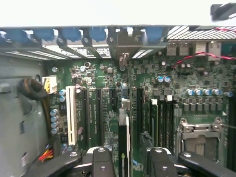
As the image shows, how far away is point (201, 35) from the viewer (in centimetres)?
17.9

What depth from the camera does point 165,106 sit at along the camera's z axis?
0.239 m

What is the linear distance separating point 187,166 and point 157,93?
0.505 feet

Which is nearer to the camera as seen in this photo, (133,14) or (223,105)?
(133,14)

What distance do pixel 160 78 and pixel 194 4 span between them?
150 mm

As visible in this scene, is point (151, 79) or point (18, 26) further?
point (151, 79)

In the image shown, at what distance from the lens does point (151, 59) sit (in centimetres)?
23.9

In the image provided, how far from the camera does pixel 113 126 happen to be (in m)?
0.247

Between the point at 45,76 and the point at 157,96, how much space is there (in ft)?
0.558

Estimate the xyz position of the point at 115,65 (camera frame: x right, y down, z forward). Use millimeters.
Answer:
(-4, -34, 239)

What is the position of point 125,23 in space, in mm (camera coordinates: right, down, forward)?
(4, -36, 89)

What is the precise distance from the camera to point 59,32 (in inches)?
4.88

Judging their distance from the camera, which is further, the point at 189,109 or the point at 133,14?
the point at 189,109

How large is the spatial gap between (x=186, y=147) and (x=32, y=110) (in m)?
0.229

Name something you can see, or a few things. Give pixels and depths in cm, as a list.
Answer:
- CPU socket (199,138): 24.8 cm
- gpu (123,140): 17.2 cm

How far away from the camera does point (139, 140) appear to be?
24.6 cm

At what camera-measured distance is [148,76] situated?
0.241 metres

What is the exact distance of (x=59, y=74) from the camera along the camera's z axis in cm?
23.9
